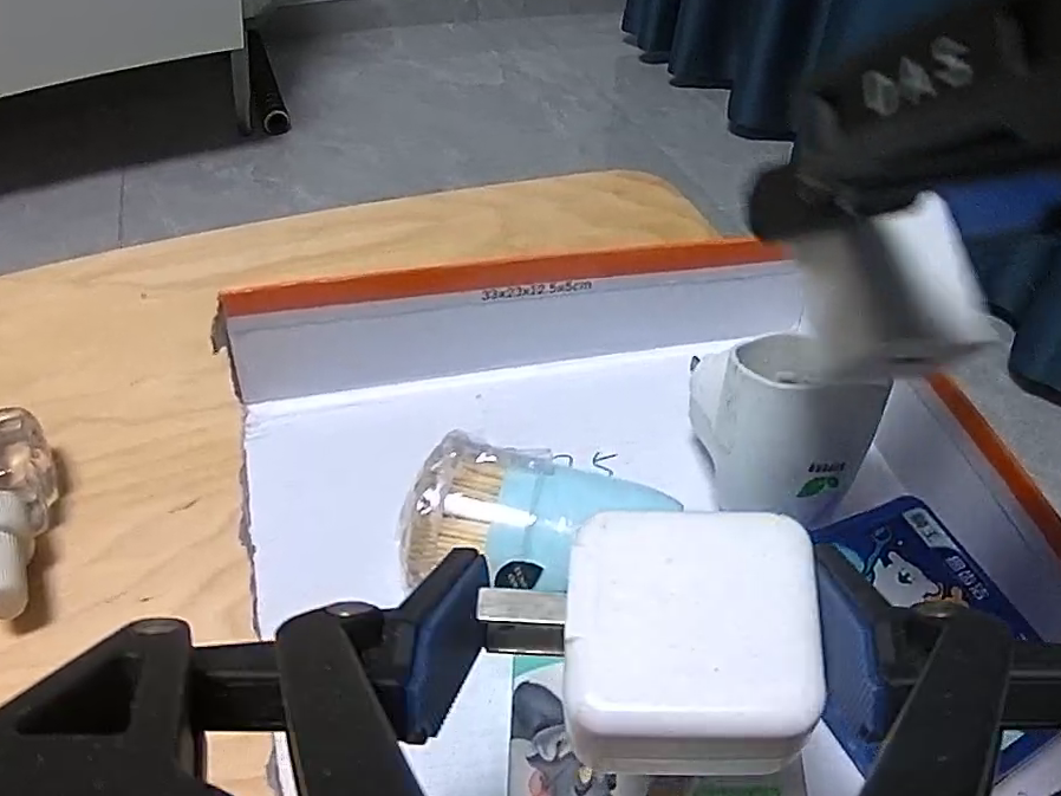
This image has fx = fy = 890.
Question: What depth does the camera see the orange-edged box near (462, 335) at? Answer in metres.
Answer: 0.304 m or so.

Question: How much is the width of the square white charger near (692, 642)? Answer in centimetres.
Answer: Approximately 3.9 cm.

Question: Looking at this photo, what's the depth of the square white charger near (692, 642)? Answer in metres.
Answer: Its depth is about 0.128 m.

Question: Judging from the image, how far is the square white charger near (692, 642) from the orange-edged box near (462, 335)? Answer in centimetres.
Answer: ~19.8 cm

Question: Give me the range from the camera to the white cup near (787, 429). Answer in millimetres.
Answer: Roughly 249 mm from the viewpoint.

